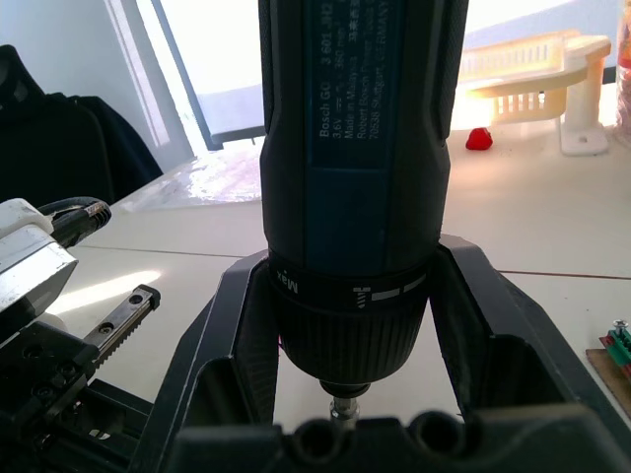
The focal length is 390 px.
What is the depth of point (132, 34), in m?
1.038
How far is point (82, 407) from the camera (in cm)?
14.6
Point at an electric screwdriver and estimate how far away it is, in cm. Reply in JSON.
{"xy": [360, 73], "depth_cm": 6.0}
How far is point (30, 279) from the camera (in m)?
0.106
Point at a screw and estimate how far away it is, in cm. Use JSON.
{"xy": [621, 324], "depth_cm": 21.2}
